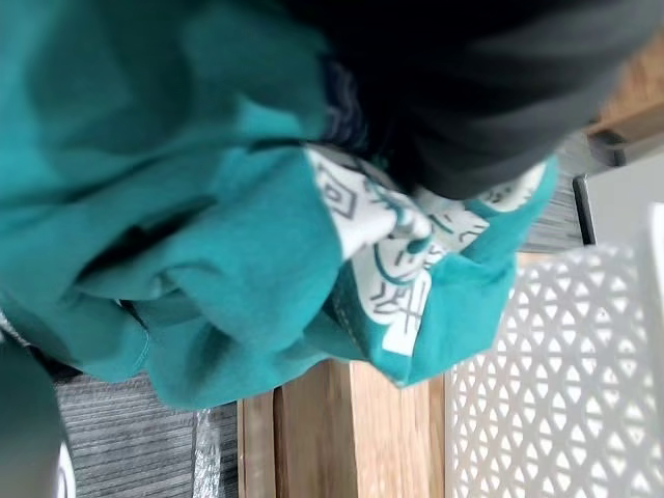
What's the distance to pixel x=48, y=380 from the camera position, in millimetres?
112 millimetres

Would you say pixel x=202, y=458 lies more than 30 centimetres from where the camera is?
yes

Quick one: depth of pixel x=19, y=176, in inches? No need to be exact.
2 inches

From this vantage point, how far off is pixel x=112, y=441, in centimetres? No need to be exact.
59 centimetres

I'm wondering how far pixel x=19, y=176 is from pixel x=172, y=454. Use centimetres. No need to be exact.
77 centimetres

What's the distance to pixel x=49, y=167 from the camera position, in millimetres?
55 millimetres

